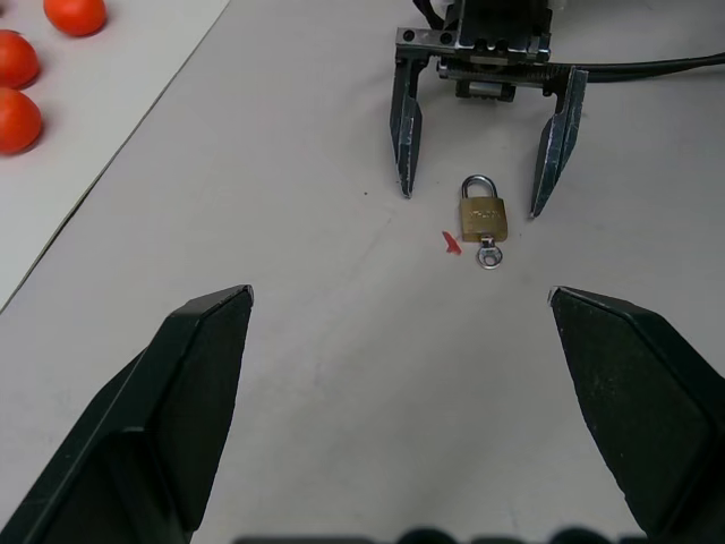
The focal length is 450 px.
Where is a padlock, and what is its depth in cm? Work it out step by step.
Location: (482, 212)
Endpoints: (461, 210), (504, 207)
Size in pixels = sqrt((504 - 461)^2 + (210 - 207)^2) = 43 px
Physical size: about 2.2 cm
Distance from the camera = focal length * physical size / size in pixels = 450 * 2.2 / 43 = 23.0 cm
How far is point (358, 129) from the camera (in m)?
0.27
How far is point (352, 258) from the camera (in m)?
0.23
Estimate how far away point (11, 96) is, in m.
0.27
